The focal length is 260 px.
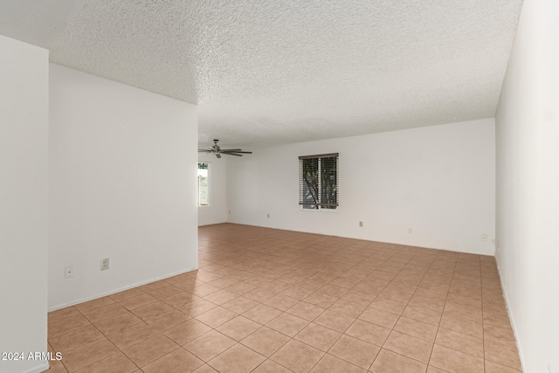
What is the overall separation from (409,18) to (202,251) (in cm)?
462

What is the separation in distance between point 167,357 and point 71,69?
9.47ft

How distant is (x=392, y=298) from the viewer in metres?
2.84

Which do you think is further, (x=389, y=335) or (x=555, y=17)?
(x=389, y=335)

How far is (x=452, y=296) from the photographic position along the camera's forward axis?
113 inches

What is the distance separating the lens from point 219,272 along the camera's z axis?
3658 mm

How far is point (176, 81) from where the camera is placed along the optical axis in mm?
2945

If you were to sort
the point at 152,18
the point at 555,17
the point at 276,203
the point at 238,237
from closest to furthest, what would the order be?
the point at 555,17 → the point at 152,18 → the point at 238,237 → the point at 276,203

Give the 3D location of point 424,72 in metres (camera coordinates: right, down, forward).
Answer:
(1.52, -1.20, 2.69)

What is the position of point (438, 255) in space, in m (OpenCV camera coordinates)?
(2.84, 1.23, 4.57)

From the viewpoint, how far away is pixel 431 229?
5.09m

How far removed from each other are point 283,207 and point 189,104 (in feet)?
14.4

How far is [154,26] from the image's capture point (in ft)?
6.21

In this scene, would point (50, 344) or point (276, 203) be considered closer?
point (50, 344)

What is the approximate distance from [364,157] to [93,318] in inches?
216

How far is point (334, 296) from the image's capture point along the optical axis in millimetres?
2881

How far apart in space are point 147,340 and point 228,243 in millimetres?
3589

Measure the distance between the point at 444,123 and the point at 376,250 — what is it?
2758 millimetres

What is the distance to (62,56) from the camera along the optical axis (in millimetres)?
2391

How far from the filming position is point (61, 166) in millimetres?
2574

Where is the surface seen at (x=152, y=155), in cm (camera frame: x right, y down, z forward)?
(-163, -40, 329)

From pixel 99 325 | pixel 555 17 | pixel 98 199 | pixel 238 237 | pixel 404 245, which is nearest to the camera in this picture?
pixel 555 17

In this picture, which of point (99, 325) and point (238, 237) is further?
point (238, 237)
